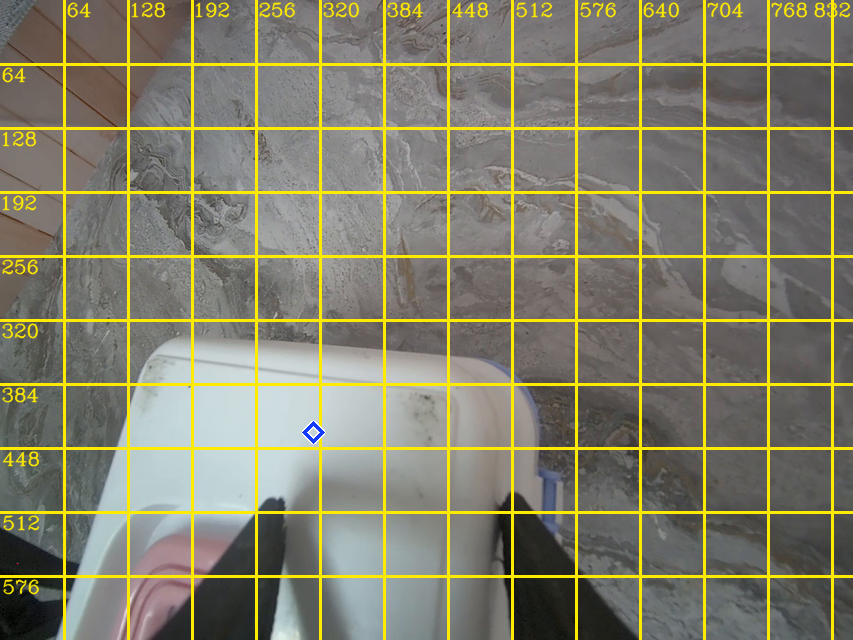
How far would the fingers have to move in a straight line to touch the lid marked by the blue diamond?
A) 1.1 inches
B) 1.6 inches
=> A) 1.1 inches
